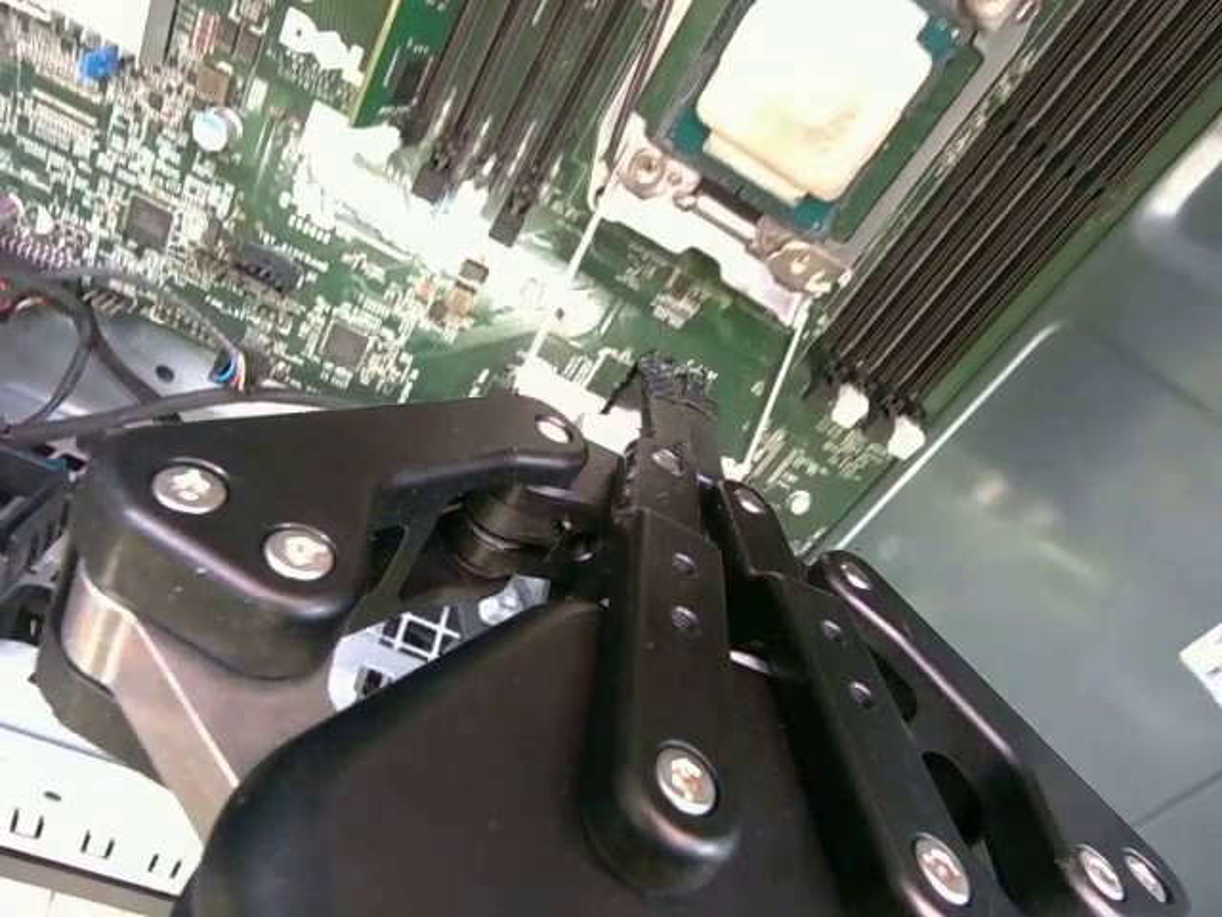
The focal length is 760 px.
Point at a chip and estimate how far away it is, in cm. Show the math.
Pixel: (146, 224)
Endpoints: (127, 217), (171, 229)
Span in the image = √((171 − 127)² + (229 − 217)²) = 46 px
Real span ≈ 1.1 cm
Distance from the camera = focal length × real span ÷ span in the image = 760 × 1.1 ÷ 46 = 18.2 cm
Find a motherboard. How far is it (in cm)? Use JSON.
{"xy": [422, 199], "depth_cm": 19.6}
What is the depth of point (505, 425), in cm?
11.1
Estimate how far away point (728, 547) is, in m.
0.12
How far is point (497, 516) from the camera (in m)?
0.11
